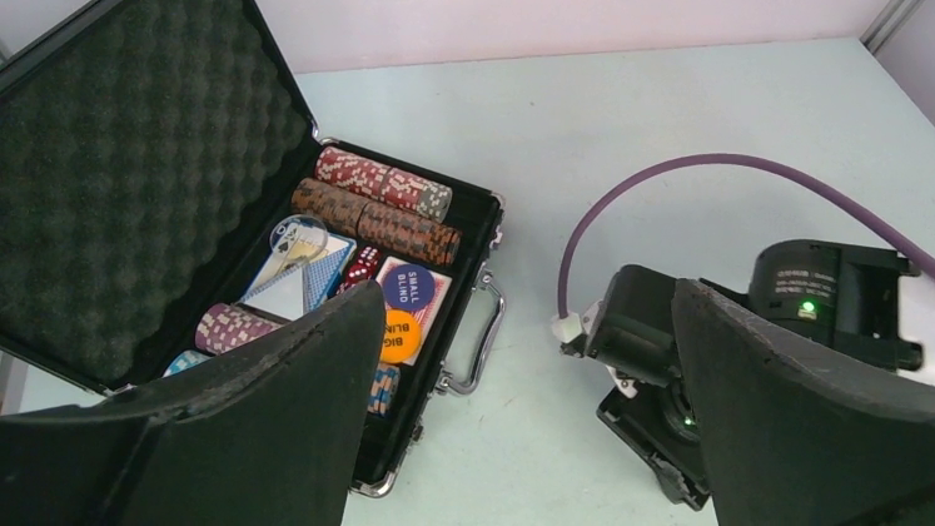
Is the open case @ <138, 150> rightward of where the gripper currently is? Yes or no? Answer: No
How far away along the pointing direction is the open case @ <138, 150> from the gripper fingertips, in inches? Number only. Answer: 8.0
